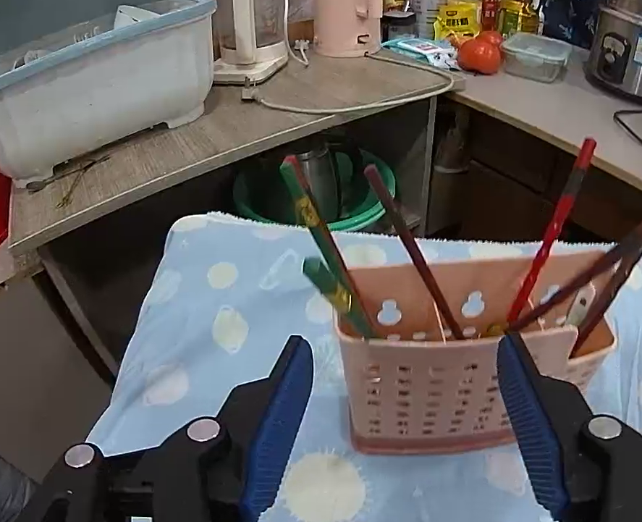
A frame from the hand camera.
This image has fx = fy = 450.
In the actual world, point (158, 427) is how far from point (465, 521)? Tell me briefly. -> Straight-line distance, point (158, 427) to point (465, 521): 26.0 cm.
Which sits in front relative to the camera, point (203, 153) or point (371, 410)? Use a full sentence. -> Of point (203, 153) and point (371, 410), the lower depth value goes to point (371, 410).
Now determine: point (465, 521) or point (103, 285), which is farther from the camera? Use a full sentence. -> Comparing point (103, 285) and point (465, 521), the more distant object is point (103, 285).
